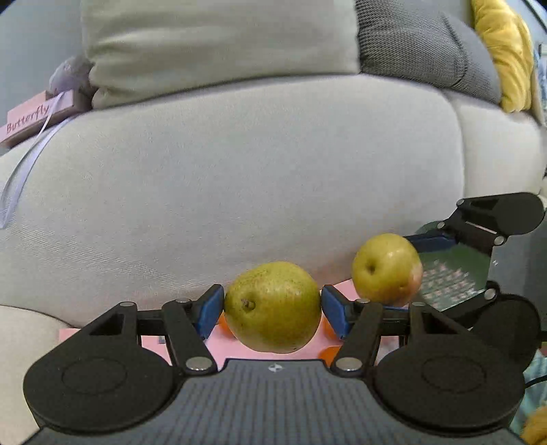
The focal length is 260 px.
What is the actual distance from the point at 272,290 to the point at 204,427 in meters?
0.08

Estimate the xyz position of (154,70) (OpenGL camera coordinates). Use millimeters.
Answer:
(-129, 170, -216)

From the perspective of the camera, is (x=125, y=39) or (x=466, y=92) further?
(x=466, y=92)

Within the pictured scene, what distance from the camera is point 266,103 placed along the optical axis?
0.842 ft

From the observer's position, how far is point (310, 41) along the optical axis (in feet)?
0.86

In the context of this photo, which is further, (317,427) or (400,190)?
(400,190)

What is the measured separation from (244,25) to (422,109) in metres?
0.29

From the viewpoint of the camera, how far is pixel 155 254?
26.2 cm

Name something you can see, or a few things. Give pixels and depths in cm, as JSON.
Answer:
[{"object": "green pear", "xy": [274, 305], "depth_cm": 11.8}, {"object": "light grey sofa seat", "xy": [239, 188], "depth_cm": 26.7}]

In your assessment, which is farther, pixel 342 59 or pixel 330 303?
pixel 342 59

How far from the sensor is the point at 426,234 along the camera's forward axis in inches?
6.52

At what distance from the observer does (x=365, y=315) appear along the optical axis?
0.283 ft

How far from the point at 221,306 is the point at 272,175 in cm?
18.0

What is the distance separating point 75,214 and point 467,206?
356 mm

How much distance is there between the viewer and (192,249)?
0.903 ft

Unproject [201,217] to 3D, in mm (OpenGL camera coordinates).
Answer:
(-77, 12, -264)

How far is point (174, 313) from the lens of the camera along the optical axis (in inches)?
3.40

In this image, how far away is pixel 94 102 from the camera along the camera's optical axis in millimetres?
216
